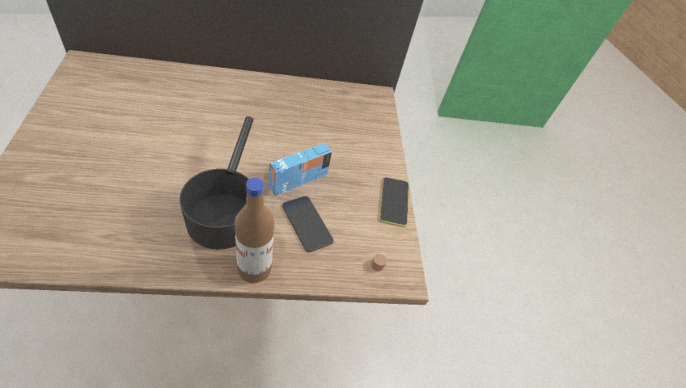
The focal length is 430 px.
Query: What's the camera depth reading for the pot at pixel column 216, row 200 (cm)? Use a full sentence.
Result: The scene depth at the pot at pixel column 216, row 200 is 107.3 cm.
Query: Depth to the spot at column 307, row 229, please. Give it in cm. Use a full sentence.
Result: The spot at column 307, row 229 appears at a camera distance of 105.8 cm.
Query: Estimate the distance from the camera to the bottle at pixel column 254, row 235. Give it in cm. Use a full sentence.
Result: Along the camera's viewing axis, the bottle at pixel column 254, row 235 is 80.9 cm out.
